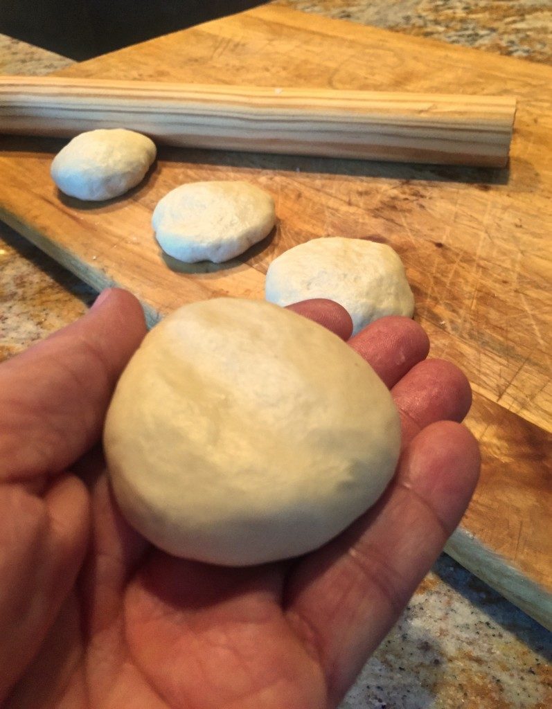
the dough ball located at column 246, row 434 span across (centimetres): 7.3
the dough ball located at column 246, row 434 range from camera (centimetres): 21.1
